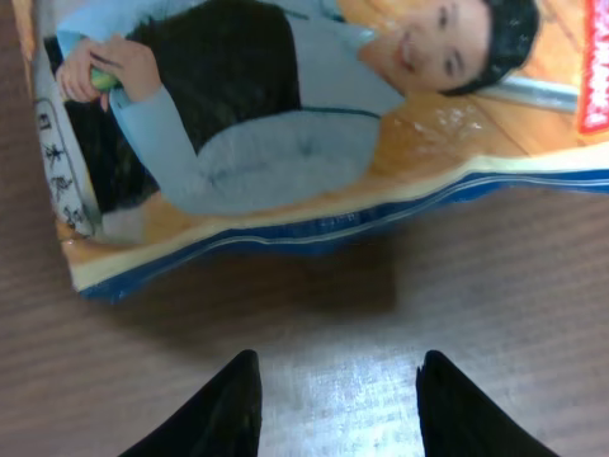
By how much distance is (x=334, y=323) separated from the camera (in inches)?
4.45

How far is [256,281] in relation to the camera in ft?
0.37

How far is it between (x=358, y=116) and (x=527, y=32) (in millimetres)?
29

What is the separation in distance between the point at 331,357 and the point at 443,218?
49 mm

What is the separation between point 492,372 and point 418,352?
0.075ft

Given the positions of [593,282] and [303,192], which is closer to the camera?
[303,192]

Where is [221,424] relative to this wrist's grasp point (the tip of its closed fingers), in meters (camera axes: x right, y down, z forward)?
(-0.021, 0.001, -0.021)

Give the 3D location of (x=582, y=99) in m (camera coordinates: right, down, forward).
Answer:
(0.046, -0.021, 0.064)

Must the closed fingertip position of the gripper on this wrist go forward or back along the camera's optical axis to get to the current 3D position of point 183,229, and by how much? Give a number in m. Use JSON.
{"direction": "back", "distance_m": 0.024}

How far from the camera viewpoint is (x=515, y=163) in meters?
0.07

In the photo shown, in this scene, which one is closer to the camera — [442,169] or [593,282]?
[442,169]

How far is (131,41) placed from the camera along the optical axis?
66mm

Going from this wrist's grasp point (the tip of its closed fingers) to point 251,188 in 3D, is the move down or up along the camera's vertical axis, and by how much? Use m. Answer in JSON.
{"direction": "up", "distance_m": 0.040}

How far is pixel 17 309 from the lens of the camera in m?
0.12

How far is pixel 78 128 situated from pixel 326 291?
69 mm

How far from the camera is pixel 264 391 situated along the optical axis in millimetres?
117

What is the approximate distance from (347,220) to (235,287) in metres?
0.05

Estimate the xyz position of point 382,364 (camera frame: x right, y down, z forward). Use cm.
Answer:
(2.2, 3.8, 11.4)

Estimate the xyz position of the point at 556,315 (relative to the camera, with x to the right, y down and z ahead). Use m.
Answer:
(0.071, 0.025, 0.110)

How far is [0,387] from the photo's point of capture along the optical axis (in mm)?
121

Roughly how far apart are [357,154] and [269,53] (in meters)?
0.02

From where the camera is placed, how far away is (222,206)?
70 mm

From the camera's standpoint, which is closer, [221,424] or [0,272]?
[221,424]

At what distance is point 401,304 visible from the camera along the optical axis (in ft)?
0.36

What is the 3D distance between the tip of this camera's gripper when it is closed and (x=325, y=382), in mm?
23
